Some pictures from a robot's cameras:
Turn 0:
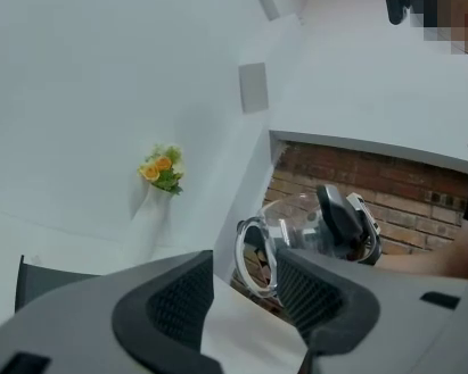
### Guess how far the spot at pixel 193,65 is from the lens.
About 20.7 inches

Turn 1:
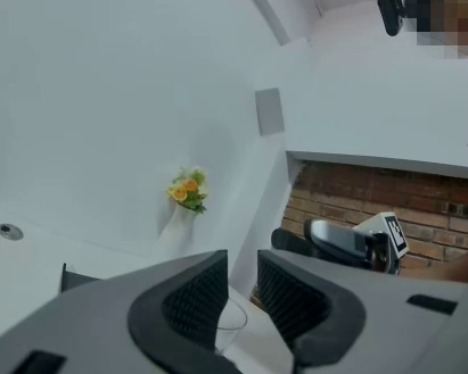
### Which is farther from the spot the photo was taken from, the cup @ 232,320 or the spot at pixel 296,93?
The spot at pixel 296,93

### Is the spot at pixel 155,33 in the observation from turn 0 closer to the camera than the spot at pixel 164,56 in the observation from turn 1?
Yes

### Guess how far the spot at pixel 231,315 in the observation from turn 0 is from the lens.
About 15.7 inches

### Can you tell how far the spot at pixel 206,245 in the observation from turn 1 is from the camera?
About 28.9 inches

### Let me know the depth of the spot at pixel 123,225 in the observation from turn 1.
About 19.3 inches

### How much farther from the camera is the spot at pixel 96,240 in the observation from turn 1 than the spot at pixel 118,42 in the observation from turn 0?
4.3 inches

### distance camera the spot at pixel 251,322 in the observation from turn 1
About 16.7 inches

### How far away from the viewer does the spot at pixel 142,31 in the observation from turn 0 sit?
About 14.2 inches

